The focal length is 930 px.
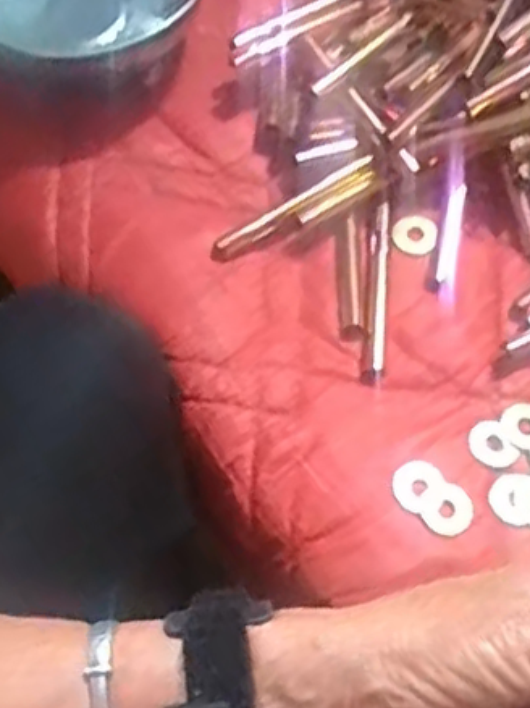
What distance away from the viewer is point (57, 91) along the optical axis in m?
0.47

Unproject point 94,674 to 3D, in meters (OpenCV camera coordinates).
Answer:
(-0.054, 0.102, 0.286)

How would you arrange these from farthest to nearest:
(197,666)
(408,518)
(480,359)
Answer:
1. (480,359)
2. (408,518)
3. (197,666)

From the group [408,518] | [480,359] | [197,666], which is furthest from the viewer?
[480,359]

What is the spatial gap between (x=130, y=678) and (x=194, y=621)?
28 millimetres

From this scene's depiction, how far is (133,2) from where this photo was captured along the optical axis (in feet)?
1.66

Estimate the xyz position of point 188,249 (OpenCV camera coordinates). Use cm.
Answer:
(-3.6, -4.8, 44.3)

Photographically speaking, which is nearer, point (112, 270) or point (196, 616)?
point (196, 616)

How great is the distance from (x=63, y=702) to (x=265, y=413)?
16.3cm

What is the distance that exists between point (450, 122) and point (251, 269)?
0.12 metres

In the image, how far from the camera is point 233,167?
0.47m

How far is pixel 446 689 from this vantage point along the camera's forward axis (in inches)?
10.84

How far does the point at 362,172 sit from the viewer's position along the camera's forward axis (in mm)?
458

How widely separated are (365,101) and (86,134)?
14.2cm

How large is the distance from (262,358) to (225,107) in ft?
0.46

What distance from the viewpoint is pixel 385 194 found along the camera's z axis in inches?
18.08

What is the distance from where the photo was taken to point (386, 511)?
1.264ft

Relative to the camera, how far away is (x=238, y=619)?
11.69 inches

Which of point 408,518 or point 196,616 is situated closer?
point 196,616

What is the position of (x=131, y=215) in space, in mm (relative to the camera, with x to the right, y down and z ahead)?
(-64, -65, 449)

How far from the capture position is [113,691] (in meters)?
0.28

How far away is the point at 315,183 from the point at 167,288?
0.09m
